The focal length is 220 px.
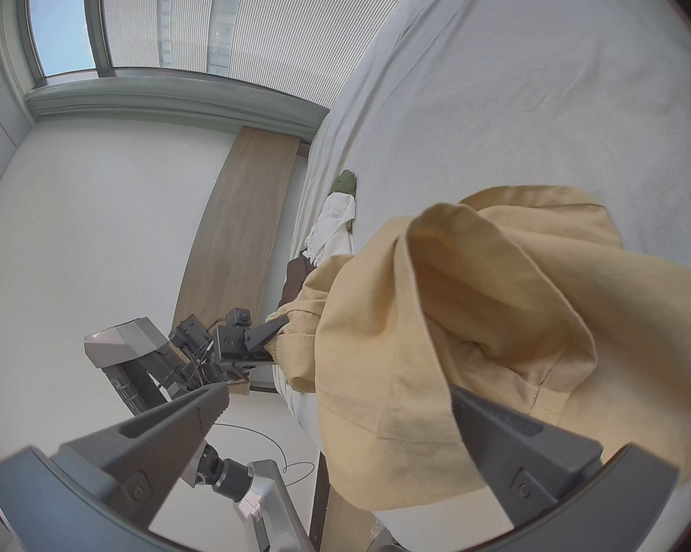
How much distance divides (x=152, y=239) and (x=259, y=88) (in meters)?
1.011

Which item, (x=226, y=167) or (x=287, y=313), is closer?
(x=287, y=313)

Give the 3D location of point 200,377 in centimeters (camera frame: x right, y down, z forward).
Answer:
(-23.1, 16.4, 28.4)

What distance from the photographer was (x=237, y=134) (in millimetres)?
1183

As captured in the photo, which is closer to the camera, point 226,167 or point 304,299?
point 304,299

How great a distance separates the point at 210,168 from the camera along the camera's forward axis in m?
1.056

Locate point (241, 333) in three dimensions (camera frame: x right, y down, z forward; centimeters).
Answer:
(-13.7, 7.7, 26.5)

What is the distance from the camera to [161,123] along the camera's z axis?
965 mm

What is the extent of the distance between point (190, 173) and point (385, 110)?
3.812 ft

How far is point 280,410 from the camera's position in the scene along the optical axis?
3.090 ft

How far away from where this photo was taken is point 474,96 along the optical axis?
19.6 cm

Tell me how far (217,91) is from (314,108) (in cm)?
55.8

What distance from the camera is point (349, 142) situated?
56.4 cm

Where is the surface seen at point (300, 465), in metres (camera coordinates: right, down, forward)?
(-0.224, 1.018, 0.919)

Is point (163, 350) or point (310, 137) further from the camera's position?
point (310, 137)

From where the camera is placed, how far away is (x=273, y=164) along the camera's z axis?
1.143 meters

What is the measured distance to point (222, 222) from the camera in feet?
3.169

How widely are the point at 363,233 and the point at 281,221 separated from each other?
852mm

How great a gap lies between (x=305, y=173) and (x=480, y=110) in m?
1.284

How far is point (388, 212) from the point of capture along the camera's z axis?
33.8cm

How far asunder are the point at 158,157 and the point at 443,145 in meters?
1.516
